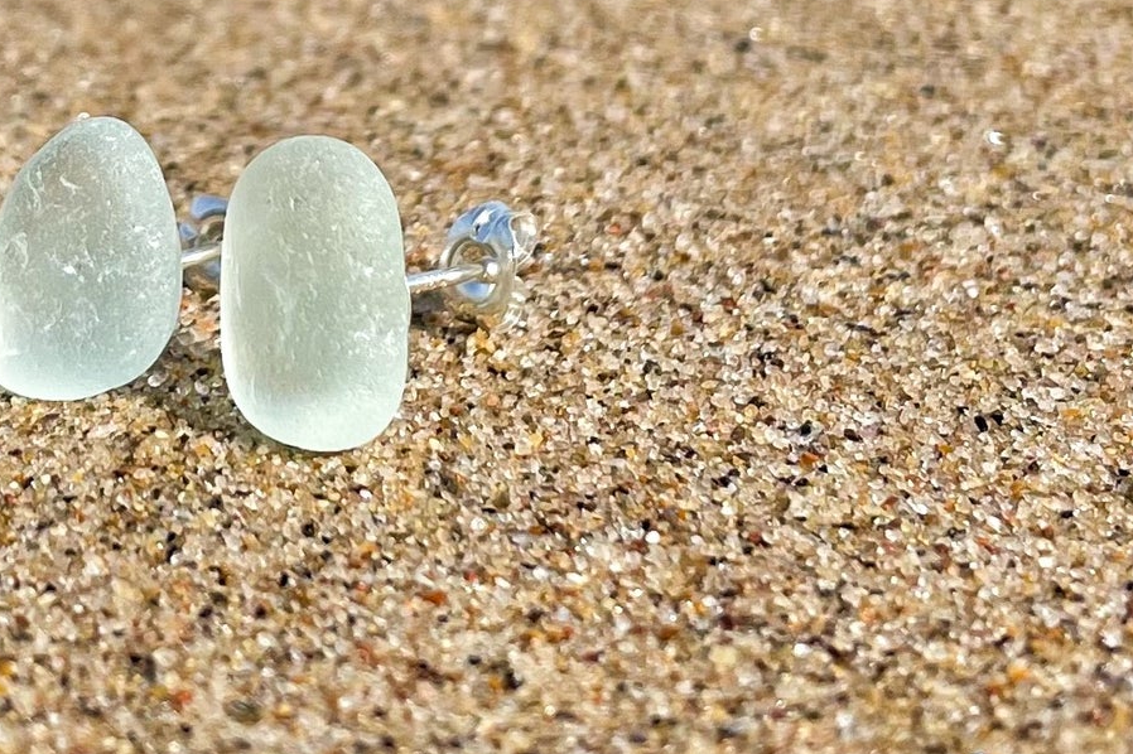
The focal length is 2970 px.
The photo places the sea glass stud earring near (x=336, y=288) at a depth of 9.9 cm.
